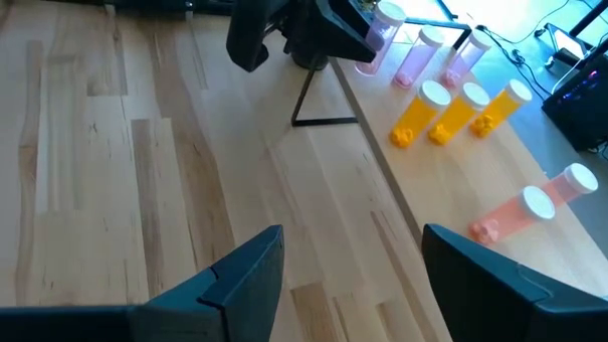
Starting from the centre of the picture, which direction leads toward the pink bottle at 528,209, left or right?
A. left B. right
B

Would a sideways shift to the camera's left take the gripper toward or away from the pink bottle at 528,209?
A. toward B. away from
B

